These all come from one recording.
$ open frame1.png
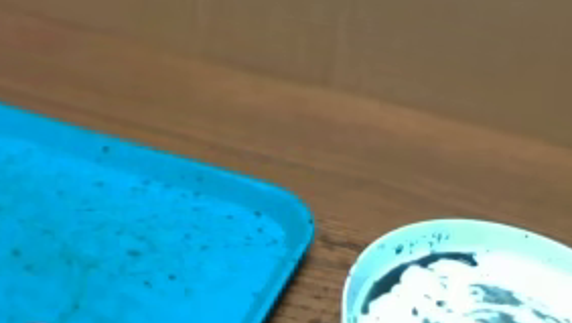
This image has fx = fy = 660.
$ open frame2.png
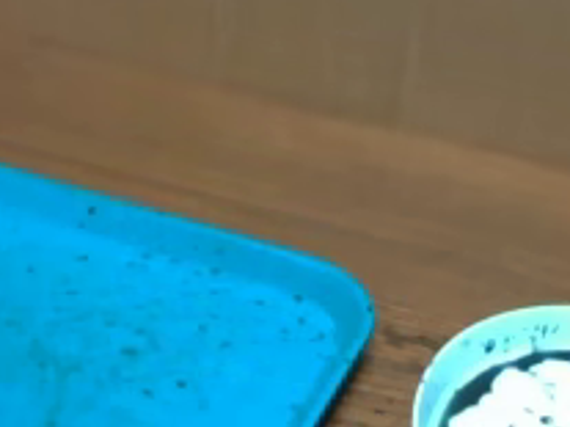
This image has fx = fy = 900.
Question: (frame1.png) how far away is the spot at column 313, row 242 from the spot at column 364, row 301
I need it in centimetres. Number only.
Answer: 7.7

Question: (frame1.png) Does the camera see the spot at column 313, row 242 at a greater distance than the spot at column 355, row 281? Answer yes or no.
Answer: yes

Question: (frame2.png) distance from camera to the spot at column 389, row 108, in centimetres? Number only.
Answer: 64.2

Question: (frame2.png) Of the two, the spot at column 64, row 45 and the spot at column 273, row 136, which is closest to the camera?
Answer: spot at column 273, row 136

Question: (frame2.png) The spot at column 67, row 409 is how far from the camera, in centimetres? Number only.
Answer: 36.7

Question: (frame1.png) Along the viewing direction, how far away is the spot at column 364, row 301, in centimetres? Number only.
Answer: 35.7

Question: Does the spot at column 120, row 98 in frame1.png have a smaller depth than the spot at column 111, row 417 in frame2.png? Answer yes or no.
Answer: no

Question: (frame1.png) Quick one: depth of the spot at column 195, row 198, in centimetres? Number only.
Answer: 45.2

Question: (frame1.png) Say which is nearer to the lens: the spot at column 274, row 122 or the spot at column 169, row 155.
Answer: spot at column 169, row 155

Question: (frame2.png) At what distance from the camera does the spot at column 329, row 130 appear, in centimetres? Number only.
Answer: 62.4

